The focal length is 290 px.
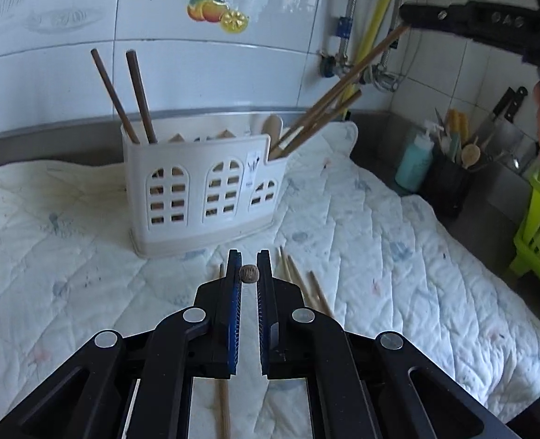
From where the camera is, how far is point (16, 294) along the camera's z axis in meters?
0.209

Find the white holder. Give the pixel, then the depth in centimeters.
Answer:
(204, 190), 29.1 centimeters

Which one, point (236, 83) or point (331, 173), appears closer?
point (236, 83)

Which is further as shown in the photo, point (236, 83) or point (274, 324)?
point (236, 83)

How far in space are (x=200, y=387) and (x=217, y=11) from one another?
454 mm

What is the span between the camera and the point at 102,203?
0.354 m

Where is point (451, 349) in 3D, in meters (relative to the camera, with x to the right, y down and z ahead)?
(0.221, 0.164, 0.272)

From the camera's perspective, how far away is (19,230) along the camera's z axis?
0.270 m

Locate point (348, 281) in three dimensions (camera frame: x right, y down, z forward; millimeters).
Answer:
(97, 78, 343)

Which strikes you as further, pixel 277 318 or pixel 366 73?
pixel 366 73

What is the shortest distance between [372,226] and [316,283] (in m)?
0.171

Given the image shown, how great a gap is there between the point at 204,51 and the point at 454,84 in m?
0.551

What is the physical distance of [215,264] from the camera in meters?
0.325

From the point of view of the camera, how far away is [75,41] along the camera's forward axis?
24.6 centimetres

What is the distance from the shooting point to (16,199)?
28.0 cm

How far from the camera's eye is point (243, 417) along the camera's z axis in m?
0.196

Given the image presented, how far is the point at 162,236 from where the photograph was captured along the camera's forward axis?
0.302m

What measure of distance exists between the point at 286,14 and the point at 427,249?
0.447m
